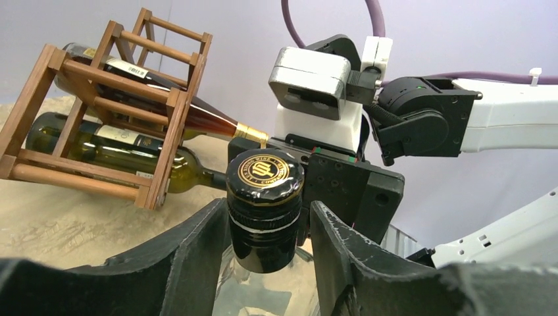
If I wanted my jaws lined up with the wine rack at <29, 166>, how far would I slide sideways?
Left 211 mm
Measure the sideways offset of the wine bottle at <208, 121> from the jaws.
Left 116 mm
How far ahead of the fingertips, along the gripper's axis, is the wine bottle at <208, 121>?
279 mm
